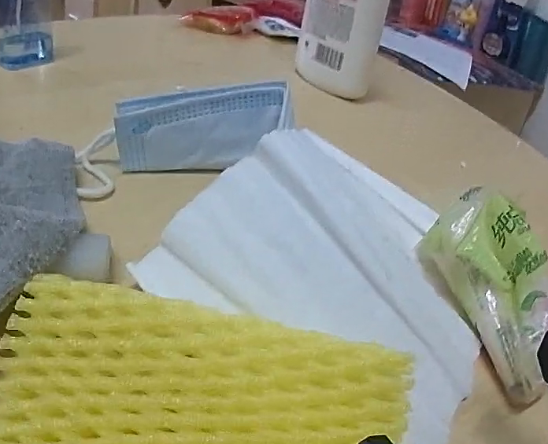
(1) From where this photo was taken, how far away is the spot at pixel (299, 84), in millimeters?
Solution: 395 mm
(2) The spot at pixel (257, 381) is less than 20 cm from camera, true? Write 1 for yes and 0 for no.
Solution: 1
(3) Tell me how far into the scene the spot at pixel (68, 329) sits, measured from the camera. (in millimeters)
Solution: 114 mm
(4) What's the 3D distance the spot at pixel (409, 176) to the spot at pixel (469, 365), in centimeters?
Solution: 15.0 cm
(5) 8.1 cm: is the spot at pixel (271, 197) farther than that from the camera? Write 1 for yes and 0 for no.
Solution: 1
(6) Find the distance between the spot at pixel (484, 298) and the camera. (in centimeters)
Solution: 17.0 cm
